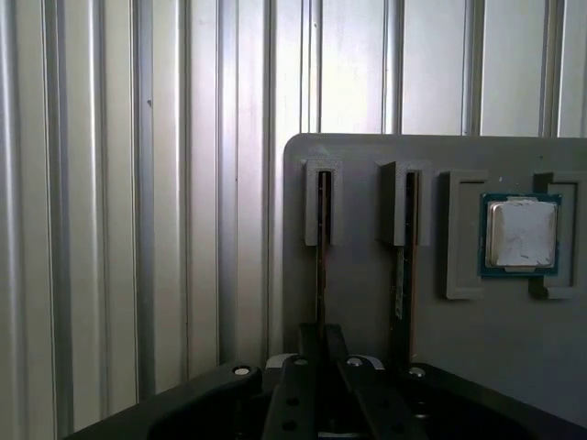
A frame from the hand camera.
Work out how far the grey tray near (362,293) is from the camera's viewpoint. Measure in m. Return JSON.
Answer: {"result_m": 0.170}
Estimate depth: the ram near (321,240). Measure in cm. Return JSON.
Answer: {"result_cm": 15.9}
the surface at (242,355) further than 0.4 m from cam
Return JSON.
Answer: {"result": false}
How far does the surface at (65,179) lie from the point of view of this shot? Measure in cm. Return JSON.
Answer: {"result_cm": 16.8}
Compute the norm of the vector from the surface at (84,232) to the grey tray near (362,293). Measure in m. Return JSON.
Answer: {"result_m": 0.134}
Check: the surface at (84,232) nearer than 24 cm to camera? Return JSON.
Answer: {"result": true}
